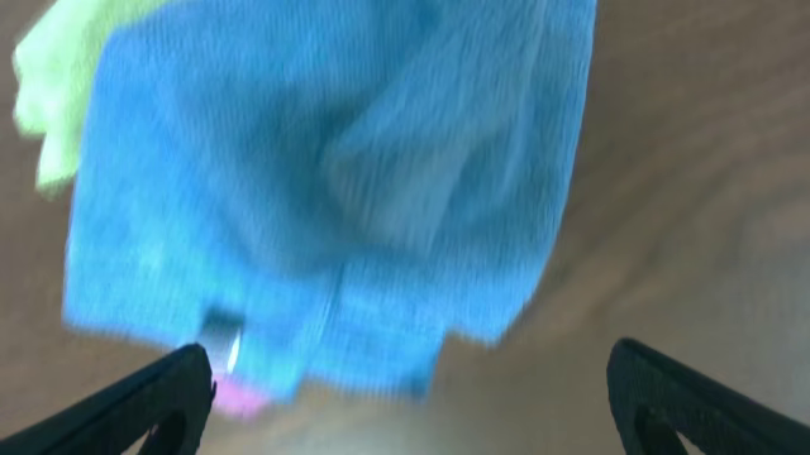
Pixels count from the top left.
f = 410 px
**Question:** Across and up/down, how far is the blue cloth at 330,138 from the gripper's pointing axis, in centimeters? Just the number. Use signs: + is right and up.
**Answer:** (-2.8, 3.6)

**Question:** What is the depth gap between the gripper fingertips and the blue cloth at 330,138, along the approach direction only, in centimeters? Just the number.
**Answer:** 8.6

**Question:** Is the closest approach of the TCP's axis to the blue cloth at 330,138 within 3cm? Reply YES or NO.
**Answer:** NO

